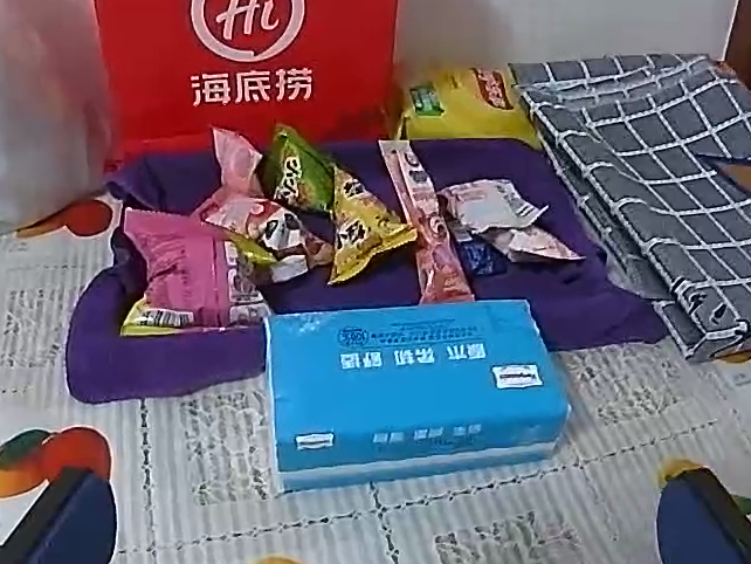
If the image were flipped top to bottom before planning, on which side, left or right, would the purple towel seen at x=577, y=305 appear?

right

If the blue tissue pack and the green packet seen at x=297, y=174 swapped places, would the blue tissue pack look bigger to the camera afterward?

no

In a camera frame with z pointing forward, is the z-offset from the blue tissue pack to the green packet seen at x=297, y=174 negative or positive?

positive

